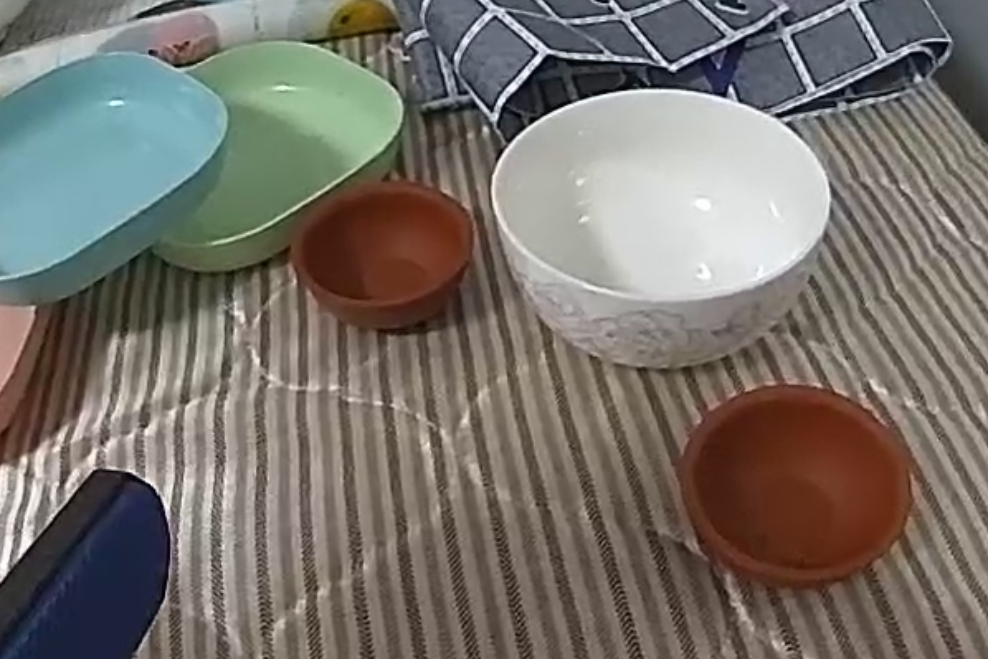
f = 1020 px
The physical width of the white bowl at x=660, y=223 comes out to 0.119 m.
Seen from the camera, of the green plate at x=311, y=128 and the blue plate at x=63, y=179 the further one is the green plate.
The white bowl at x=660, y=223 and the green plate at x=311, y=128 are 0.197 m apart.
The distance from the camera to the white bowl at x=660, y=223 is 0.412 m.
